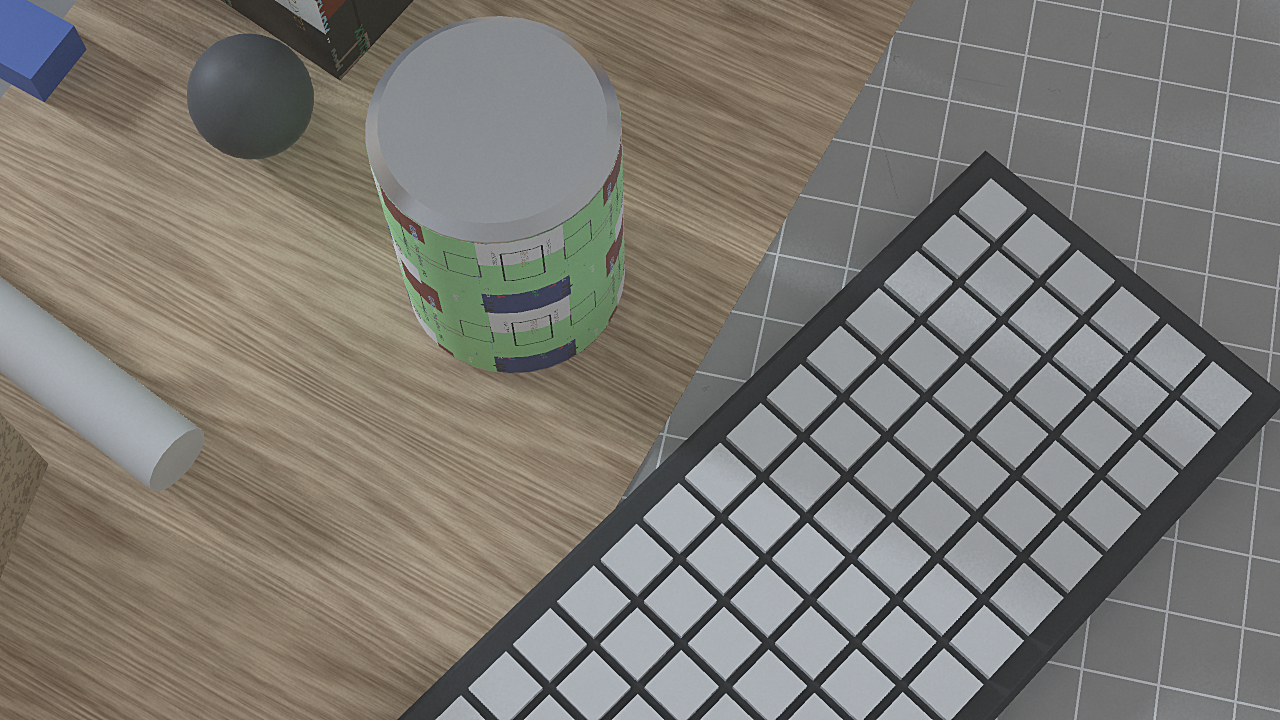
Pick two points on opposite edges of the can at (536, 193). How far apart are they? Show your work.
Physical size ≈ 7.1 cm
Endpoints: (380, 198), (622, 191)
Size in pixels = √((622 − 380)² + (198 − 191)²) = 242 px
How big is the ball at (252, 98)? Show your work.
Physical size ≈ 4.2 cm
Endpoints: (205, 51), (295, 141)
Size in pixels = √((295 − 205)² + (141 − 51)²) = 127 px
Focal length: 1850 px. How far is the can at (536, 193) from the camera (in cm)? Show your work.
Distance = focal length × physical size / size in pixels = 1850 × 7.1 / 242 = 54.3 cm
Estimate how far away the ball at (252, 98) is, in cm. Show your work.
Distance = focal length × physical size / size in pixels = 1850 × 4.2 / 127 = 61.2 cm
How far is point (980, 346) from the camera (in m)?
0.606
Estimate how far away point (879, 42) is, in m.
0.665
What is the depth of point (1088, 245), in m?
0.620
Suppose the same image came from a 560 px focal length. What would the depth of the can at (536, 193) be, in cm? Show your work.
Distance = focal length × physical size / size in pixels = 560 × 7.1 / 242 = 16.4 cm
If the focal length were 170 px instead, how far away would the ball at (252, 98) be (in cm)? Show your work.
Distance = focal length × physical size / size in pixels = 170 × 4.2 / 127 = 5.6 cm
